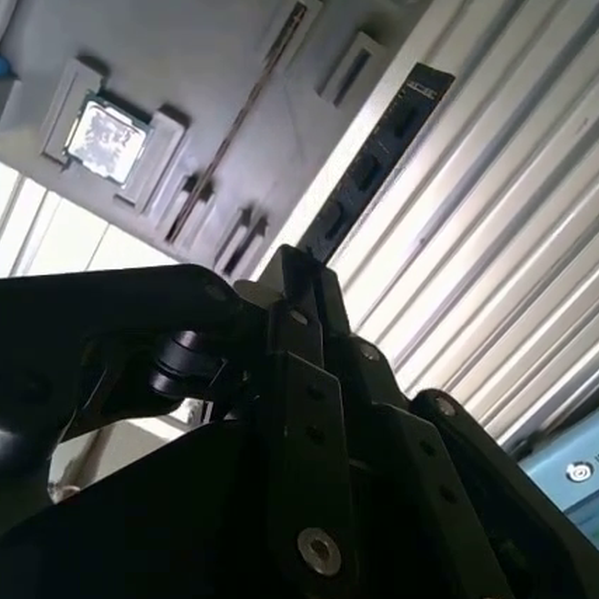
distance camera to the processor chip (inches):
11.2
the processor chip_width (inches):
1.4
